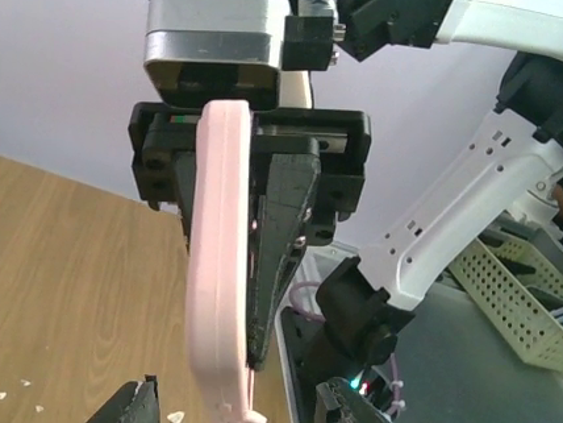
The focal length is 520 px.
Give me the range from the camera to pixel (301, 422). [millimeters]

Around 519 millimeters.

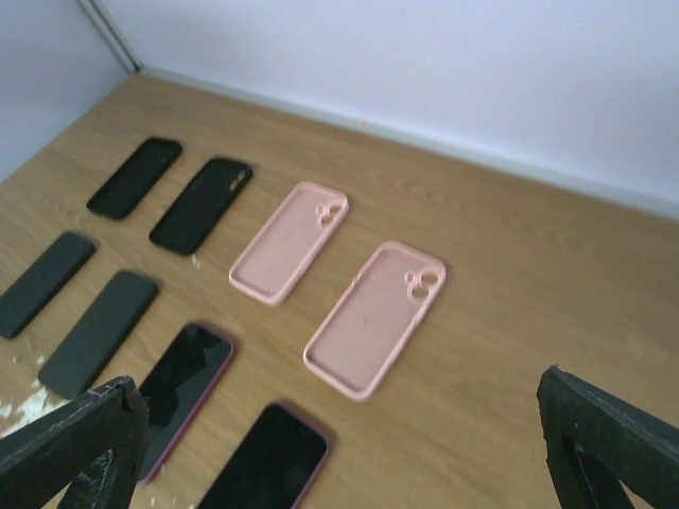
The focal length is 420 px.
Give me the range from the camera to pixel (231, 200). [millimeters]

Around 530 millimeters.

